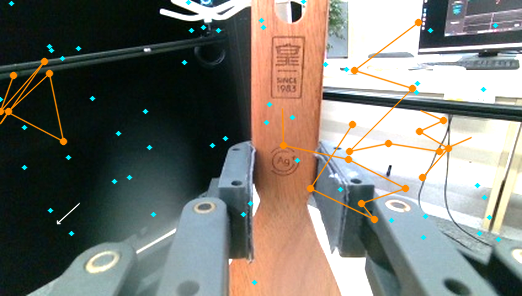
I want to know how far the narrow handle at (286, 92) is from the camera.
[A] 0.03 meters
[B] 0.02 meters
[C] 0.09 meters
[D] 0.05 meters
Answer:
[C] 0.09 meters
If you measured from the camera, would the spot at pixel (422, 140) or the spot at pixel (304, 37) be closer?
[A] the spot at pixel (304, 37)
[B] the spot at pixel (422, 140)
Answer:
[A] the spot at pixel (304, 37)
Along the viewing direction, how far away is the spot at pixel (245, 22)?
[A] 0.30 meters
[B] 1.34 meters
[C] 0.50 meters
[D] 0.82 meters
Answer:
[B] 1.34 meters
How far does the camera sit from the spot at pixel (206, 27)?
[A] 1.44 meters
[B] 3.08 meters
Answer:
[A] 1.44 meters
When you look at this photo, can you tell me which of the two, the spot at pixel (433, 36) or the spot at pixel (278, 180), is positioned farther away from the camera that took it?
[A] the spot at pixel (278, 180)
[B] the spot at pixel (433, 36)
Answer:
[B] the spot at pixel (433, 36)
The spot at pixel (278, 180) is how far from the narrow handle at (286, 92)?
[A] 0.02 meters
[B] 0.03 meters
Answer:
[B] 0.03 meters
